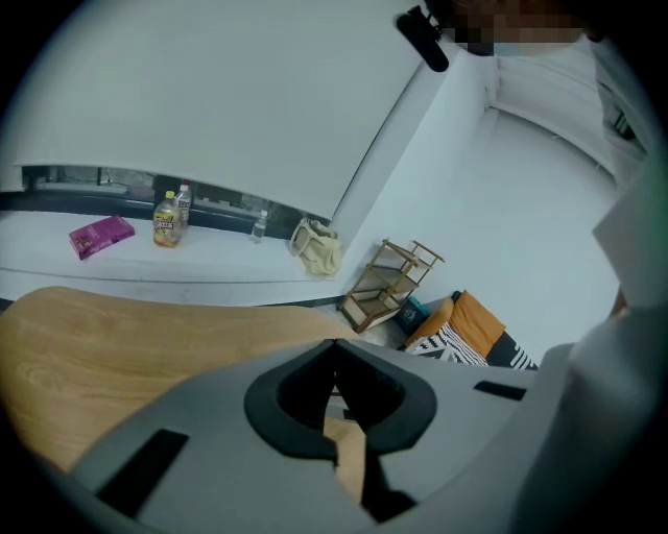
What's farther from the viewpoint: pixel (229,274) or pixel (344,318)?
=> pixel (344,318)
Answer this for the image: pixel (467,250) closer to the camera than pixel (428,290)? Yes or no?
=> yes
I need to know: is pixel (395,305) over 970 mm from the camera? Yes or no?
=> yes
Along the viewing direction, how far away is pixel (228,248) in mm?
=> approx. 627 mm
For this image, determine the depth of pixel (200,198). Use mm.
=> approx. 647 mm
